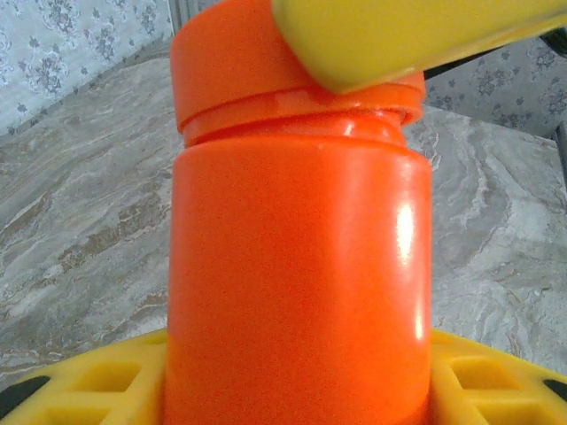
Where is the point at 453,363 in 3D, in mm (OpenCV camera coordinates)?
(32, 29, 66)

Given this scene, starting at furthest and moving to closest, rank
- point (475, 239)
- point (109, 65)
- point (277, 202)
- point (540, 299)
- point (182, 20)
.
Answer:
1. point (182, 20)
2. point (109, 65)
3. point (475, 239)
4. point (540, 299)
5. point (277, 202)

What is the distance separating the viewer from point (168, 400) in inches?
2.44

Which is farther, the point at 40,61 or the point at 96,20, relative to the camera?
the point at 96,20

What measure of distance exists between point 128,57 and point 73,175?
0.300 m

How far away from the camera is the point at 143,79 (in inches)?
22.18

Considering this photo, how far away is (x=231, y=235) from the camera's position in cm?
5.4

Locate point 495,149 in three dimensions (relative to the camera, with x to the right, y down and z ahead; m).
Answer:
(0.313, -0.096, 0.519)

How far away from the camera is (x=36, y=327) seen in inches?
11.63

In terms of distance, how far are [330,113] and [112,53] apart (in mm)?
657

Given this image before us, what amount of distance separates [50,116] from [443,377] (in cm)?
58.0

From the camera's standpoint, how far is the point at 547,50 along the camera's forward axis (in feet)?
1.727

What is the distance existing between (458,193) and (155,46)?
0.580 meters

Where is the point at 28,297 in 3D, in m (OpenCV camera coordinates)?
(-0.235, 0.076, 0.312)

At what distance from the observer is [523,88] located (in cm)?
57.4

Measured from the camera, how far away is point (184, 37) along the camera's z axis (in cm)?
6.0

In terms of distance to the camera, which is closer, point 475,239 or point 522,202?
point 475,239

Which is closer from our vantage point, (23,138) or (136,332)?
(136,332)

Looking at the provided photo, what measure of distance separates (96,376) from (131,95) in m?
0.552

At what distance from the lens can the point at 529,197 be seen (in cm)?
45.4

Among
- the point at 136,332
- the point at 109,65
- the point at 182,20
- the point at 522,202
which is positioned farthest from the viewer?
the point at 182,20

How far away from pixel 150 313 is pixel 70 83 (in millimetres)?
413

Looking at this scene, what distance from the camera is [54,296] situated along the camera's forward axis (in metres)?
0.315
